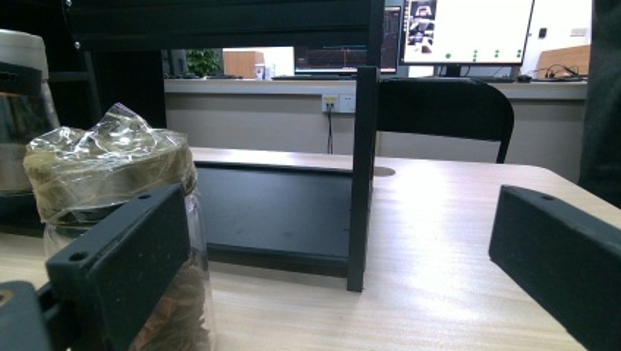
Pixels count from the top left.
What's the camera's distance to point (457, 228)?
34.6 cm.
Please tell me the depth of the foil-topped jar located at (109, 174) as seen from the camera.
12.1 cm.
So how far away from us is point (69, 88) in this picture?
129.6 cm.
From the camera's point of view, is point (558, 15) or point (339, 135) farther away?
Point (558, 15).
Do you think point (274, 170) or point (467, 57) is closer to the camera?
Point (274, 170).
